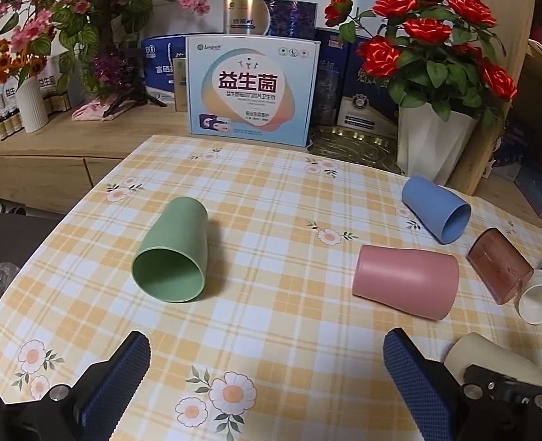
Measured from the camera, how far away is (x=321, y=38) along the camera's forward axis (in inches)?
23.31

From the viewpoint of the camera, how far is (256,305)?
27.7 centimetres

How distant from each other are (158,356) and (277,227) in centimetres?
21.5

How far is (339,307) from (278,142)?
0.431 metres

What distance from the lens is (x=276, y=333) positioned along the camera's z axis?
0.255 metres

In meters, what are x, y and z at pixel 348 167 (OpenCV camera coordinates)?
(0.144, -0.101, 0.521)

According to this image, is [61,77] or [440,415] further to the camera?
[61,77]

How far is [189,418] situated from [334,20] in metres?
0.613

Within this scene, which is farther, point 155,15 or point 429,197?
point 155,15

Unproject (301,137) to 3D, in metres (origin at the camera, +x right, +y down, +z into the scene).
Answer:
(0.067, -0.179, 0.609)

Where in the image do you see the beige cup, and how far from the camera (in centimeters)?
[497, 355], 17.0 centimeters

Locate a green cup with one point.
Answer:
(173,250)

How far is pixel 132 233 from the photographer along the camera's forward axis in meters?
0.339

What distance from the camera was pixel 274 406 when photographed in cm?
20.0

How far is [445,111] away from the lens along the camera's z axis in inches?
14.93

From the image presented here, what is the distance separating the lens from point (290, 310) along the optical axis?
276 millimetres

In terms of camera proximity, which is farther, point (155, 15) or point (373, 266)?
point (155, 15)

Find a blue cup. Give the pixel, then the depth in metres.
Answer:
[436,206], 0.364 metres

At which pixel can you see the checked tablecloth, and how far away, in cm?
[267,217], 38.2 cm

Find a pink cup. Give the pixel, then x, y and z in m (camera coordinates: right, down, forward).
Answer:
(406, 279), at (0.130, 0.055, 0.252)

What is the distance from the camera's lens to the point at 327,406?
203 mm

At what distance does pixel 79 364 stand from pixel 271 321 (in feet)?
0.636
